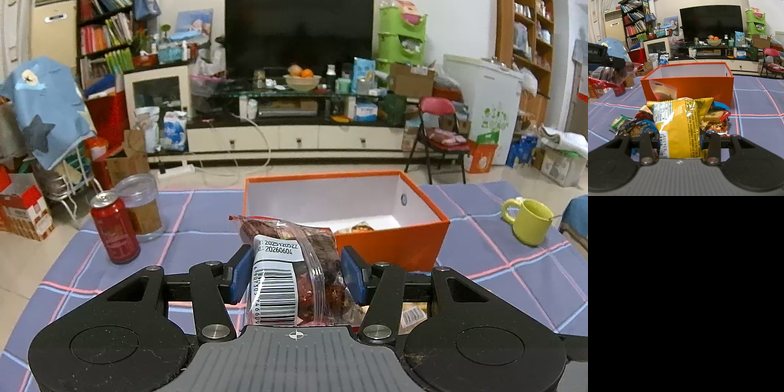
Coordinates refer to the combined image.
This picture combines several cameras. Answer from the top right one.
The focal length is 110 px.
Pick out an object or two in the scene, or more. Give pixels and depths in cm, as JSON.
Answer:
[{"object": "yellow packet", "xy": [681, 127], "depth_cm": 10.7}]

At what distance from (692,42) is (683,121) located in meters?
1.816

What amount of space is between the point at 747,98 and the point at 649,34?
1943 mm

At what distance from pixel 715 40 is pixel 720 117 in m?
1.558

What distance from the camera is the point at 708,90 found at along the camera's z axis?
31.4cm

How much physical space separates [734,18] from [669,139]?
1951mm

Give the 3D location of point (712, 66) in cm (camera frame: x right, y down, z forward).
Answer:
(11.0, -12.7, 43.6)

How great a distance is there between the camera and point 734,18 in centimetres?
132.5

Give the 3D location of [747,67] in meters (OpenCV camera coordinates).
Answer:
(0.887, -0.444, 1.421)

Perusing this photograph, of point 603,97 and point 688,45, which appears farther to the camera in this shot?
point 688,45

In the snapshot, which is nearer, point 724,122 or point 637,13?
point 724,122

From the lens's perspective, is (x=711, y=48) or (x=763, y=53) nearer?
(x=763, y=53)

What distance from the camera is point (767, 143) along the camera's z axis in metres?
0.199

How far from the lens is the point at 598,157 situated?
44 millimetres

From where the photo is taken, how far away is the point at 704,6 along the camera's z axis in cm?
134.9

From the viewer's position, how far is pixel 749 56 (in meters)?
1.338

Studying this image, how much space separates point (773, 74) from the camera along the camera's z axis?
1.293 metres

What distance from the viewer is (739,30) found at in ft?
4.616
